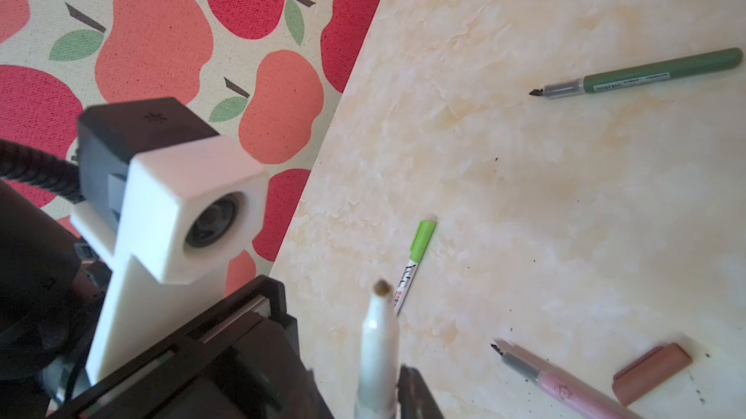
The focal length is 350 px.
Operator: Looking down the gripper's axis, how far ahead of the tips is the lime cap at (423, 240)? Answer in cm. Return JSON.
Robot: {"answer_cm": 22.8}
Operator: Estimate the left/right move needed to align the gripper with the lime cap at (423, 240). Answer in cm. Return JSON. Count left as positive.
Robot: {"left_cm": -7.0}
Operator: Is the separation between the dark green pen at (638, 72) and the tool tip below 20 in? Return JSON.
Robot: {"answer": true}
